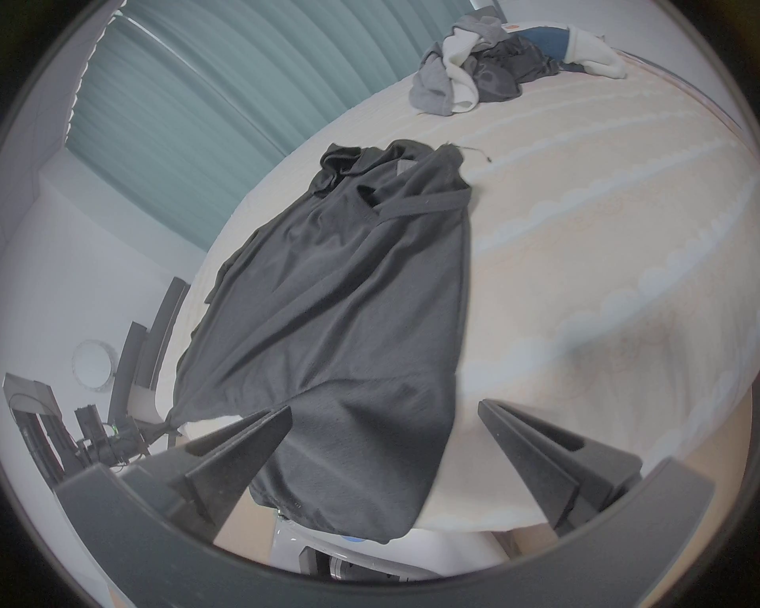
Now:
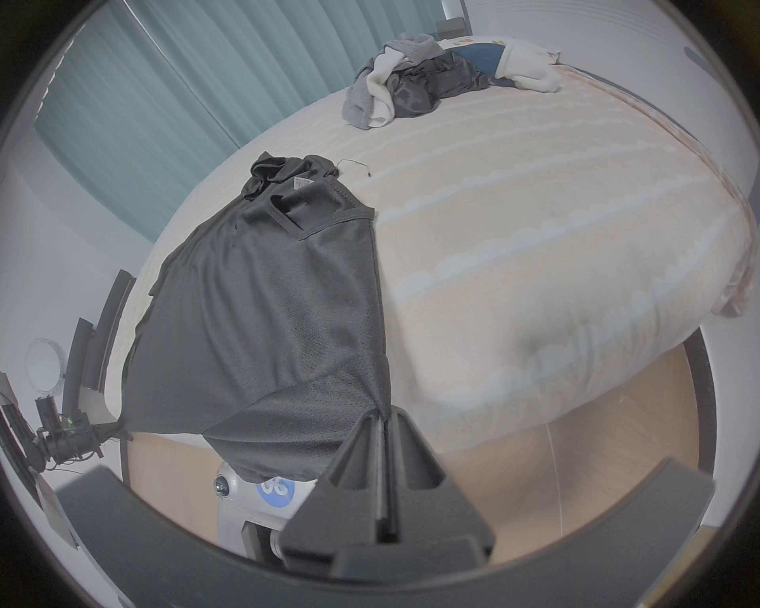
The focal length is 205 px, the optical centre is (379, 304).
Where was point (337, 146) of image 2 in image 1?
[418, 134]
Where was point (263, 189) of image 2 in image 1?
[337, 183]
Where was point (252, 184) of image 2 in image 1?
[321, 179]
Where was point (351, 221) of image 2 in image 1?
moved
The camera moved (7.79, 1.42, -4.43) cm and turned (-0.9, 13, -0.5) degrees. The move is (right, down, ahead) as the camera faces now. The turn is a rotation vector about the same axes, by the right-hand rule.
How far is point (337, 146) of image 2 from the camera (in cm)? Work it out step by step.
Match in image 1: (418, 134)
Lens distortion: too large to triangulate
Depth by eye ≈ 29.2 cm
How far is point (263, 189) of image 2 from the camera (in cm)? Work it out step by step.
Match in image 1: (337, 183)
Lens distortion: too large to triangulate
Depth by eye ≈ 29.7 cm
